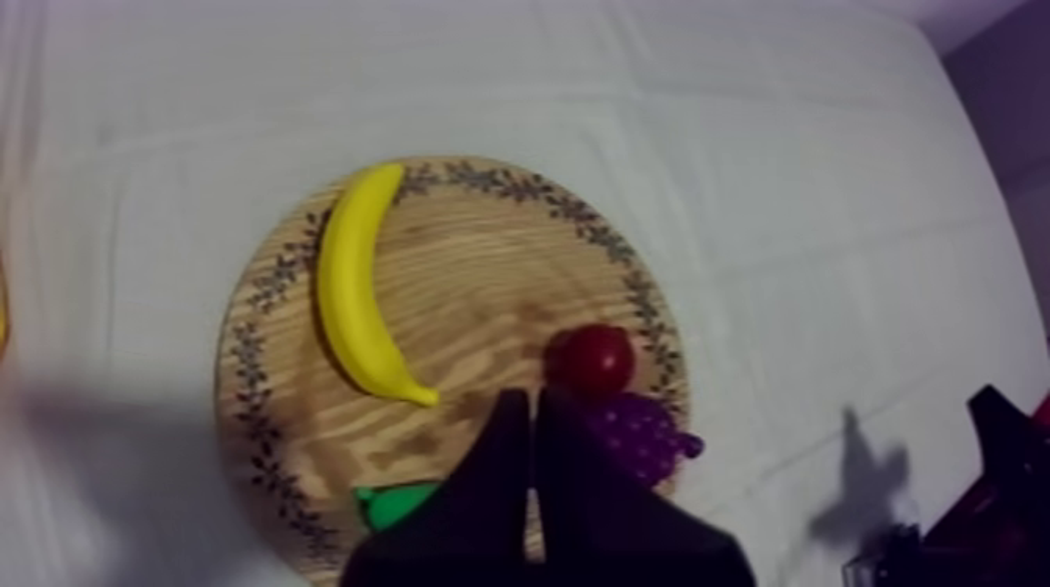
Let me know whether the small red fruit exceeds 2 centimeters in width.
Yep.
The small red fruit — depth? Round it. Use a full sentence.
The small red fruit lies at roughly 39 centimeters from the camera.
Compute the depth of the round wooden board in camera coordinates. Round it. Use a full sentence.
The estimated depth of the round wooden board from the camera is 42 centimeters.
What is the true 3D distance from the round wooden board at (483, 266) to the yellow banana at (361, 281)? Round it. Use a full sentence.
The direct distance between the round wooden board and the yellow banana works out to 10 centimeters.
